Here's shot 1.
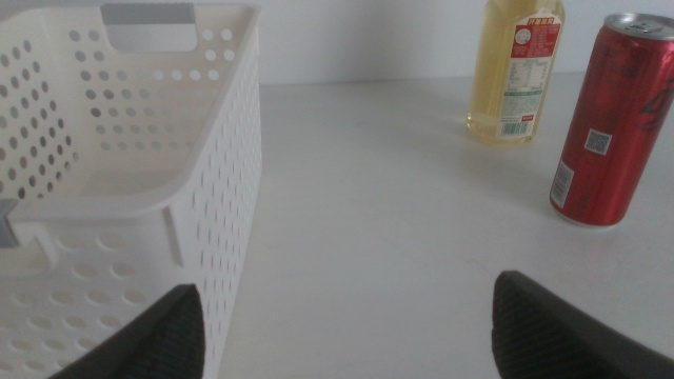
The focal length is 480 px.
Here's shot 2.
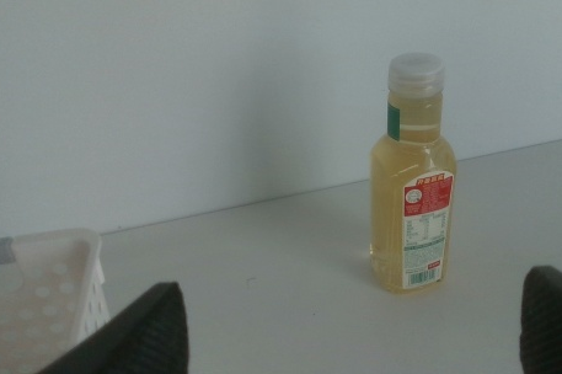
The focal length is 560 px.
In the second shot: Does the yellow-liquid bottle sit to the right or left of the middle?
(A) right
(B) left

A

